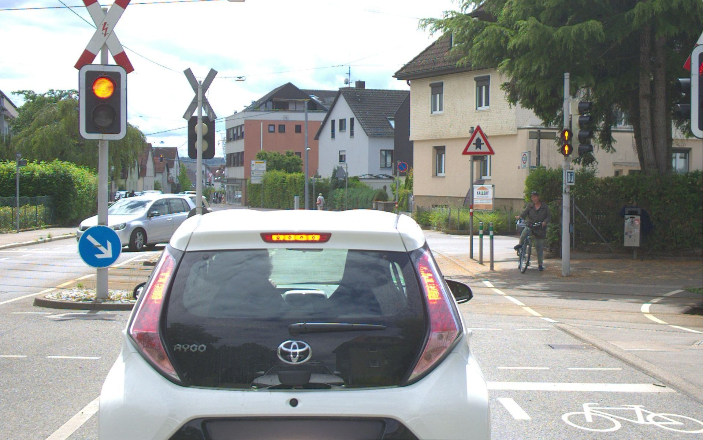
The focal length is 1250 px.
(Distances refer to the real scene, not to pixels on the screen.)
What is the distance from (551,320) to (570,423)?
8.82 m

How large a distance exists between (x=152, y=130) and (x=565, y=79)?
46830mm

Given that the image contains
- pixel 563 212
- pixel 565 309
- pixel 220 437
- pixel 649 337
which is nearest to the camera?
pixel 220 437

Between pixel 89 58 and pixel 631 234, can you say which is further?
pixel 631 234

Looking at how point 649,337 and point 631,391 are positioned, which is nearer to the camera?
point 631,391

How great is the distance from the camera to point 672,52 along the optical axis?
27.9 meters

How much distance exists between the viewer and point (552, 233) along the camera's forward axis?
26.2m

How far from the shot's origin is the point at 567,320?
701 inches

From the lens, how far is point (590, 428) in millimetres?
8580

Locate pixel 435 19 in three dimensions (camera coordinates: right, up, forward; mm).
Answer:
(1927, 4338, 28013)

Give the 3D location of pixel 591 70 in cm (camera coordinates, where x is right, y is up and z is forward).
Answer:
(519, 308, 2688)

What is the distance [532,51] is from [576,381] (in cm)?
1750

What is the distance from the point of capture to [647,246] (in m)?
27.5

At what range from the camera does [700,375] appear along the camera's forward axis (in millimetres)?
11308

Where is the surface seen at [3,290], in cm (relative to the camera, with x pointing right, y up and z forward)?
(-565, -122, 2052)

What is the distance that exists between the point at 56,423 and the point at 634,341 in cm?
792

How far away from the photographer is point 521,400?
387 inches

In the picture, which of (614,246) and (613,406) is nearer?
(613,406)

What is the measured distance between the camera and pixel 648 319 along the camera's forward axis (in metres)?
18.3

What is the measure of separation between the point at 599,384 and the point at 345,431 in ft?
21.4

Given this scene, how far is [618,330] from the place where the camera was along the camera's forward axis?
16110mm

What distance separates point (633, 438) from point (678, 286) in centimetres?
1563

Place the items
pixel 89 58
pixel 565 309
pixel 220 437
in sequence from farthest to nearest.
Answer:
pixel 565 309, pixel 89 58, pixel 220 437
